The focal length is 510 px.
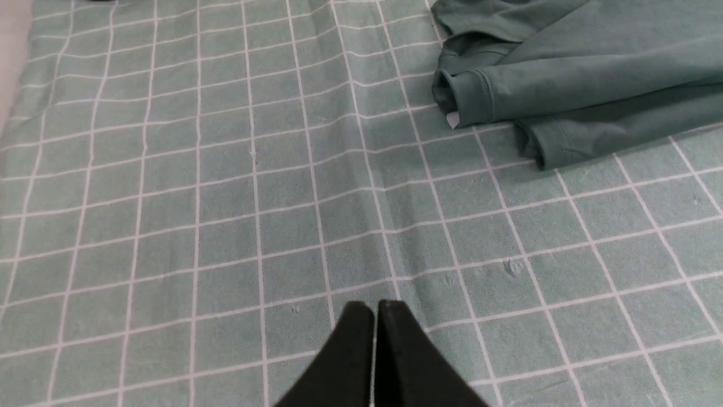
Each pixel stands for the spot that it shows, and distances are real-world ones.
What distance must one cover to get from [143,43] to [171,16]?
0.153ft

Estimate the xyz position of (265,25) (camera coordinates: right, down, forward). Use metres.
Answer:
(-0.102, -0.190, 0.527)

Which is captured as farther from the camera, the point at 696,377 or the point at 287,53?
the point at 287,53

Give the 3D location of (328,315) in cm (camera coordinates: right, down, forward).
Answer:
(-2.5, 7.2, 34.5)

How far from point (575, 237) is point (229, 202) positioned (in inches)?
10.32

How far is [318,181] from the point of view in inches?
16.15

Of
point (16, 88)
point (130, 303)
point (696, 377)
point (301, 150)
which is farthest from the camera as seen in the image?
point (16, 88)

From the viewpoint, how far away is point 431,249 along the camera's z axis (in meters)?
0.364

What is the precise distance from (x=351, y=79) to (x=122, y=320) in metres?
0.271

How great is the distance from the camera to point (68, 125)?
46.7 centimetres

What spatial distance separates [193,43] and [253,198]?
216mm

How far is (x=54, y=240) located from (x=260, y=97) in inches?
8.13

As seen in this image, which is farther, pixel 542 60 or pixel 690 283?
pixel 542 60

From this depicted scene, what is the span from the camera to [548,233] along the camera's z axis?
364mm

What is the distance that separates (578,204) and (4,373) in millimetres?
416

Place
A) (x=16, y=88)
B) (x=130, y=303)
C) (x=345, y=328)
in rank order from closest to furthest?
(x=345, y=328)
(x=130, y=303)
(x=16, y=88)

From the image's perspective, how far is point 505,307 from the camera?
1.105 feet

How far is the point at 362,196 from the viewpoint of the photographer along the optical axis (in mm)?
393

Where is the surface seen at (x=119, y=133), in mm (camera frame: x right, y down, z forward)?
(-220, -68, 459)

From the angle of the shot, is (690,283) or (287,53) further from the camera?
(287,53)

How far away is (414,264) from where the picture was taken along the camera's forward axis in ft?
1.177

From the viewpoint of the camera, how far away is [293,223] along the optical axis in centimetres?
39.1

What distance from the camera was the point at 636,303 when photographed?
33.3cm
